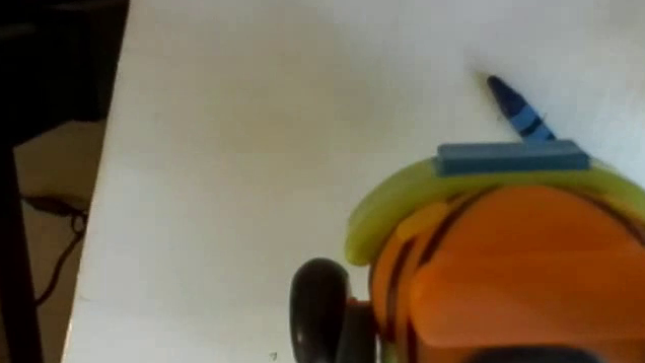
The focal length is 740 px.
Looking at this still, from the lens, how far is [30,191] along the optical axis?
1188 millimetres

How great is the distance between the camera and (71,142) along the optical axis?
116.0 centimetres

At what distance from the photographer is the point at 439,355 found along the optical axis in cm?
13.7

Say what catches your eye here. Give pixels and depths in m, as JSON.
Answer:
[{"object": "blue crayon", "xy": [516, 110], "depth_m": 0.216}]

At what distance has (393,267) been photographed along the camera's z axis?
0.147 meters

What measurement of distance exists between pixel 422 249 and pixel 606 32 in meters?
0.109

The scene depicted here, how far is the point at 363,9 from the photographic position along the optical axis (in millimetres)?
217

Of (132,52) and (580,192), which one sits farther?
(132,52)

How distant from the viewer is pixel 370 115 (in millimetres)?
226

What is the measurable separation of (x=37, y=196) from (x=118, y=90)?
102.5 cm

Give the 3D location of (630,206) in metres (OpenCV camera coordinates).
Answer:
(0.064, 0.005, 0.150)

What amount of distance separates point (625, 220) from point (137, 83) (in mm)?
150

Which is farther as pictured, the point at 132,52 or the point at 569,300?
the point at 132,52

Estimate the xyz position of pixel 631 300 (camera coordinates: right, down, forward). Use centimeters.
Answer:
(5.6, 2.2, 12.9)

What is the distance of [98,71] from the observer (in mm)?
703

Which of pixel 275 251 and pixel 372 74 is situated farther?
pixel 275 251

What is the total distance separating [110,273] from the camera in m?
0.252

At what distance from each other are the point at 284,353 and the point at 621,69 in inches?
5.59
